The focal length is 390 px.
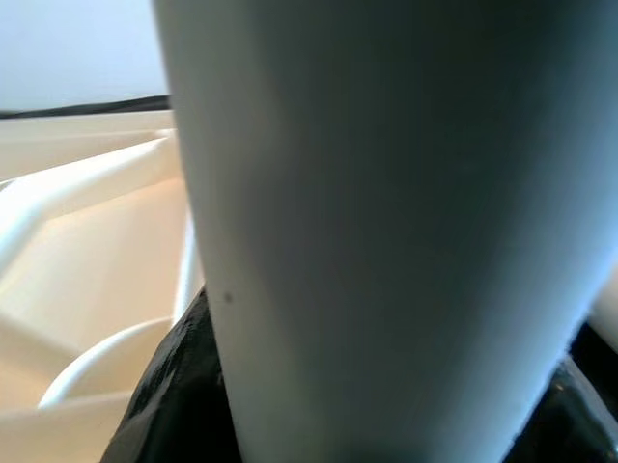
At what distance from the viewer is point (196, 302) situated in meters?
0.074

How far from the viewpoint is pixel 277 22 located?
4.2 cm

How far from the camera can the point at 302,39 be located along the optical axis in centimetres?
4.2

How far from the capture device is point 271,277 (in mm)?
52

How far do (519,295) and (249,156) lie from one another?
0.125 ft

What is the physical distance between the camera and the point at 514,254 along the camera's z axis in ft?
0.153

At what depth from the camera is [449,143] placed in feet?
0.136

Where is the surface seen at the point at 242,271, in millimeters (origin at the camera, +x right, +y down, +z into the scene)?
(-10, 6, 54)

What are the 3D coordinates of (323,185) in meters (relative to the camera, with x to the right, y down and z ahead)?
(0.001, -0.005, 0.046)

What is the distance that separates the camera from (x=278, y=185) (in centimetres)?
4.7

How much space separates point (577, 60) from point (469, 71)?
1.1 cm

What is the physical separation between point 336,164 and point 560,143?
25 millimetres

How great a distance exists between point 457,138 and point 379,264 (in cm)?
1.7

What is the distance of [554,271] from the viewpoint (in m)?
0.049

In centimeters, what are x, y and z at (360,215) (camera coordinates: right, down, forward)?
(0.6, -0.1, 4.5)

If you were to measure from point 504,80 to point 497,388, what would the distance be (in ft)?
0.141

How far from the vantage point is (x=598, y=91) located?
0.040m

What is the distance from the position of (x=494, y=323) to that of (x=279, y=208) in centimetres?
3.2
